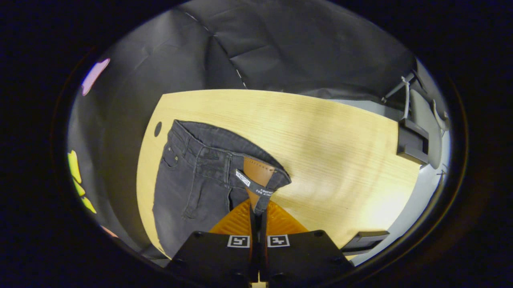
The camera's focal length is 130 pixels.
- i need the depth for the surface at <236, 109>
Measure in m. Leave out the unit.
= 0.202
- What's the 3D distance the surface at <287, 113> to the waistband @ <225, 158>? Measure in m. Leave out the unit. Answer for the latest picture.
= 0.111
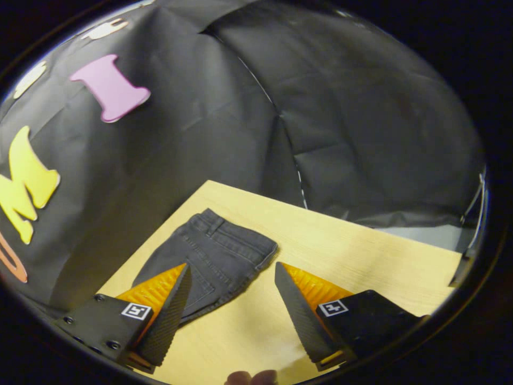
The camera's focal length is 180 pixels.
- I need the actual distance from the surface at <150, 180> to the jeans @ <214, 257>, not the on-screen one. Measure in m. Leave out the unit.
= 0.346
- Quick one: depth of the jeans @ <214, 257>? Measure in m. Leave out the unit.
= 0.266
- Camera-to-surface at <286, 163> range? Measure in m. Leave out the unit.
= 0.750
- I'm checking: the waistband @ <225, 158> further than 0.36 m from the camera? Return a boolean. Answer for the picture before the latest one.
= false
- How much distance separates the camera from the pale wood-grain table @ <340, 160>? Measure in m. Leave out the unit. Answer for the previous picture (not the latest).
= 0.127
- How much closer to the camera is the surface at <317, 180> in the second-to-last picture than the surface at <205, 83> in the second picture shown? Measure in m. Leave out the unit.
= 0.334
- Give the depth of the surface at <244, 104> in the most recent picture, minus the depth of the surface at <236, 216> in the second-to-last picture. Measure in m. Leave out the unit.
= 0.453
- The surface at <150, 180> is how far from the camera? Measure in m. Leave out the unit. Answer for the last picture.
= 0.441
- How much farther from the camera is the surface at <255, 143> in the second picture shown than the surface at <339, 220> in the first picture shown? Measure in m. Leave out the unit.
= 0.498
